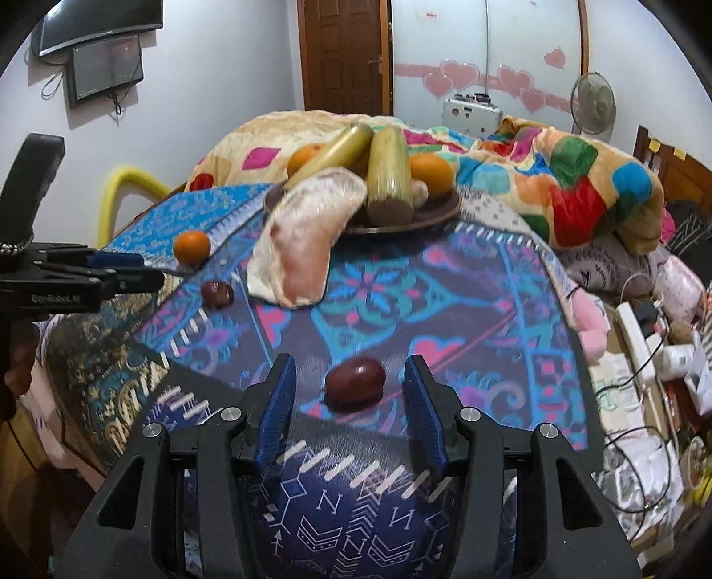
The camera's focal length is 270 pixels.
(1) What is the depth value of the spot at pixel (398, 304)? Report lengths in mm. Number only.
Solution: 165
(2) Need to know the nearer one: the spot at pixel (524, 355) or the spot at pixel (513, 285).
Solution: spot at pixel (524, 355)
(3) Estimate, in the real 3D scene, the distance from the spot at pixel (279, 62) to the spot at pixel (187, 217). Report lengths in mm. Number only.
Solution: 2584
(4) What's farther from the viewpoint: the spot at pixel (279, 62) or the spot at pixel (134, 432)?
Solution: spot at pixel (279, 62)
